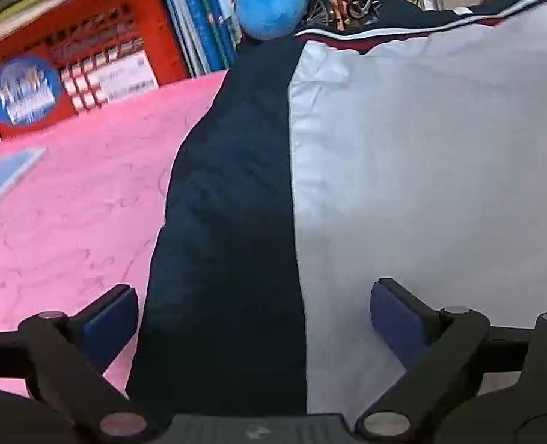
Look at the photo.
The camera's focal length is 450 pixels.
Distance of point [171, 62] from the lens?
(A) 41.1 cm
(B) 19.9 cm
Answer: A
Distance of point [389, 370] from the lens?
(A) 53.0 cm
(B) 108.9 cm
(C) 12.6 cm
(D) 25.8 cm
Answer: C
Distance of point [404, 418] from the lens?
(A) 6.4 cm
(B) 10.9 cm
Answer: A
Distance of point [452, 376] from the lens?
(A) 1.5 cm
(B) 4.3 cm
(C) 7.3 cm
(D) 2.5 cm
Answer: C
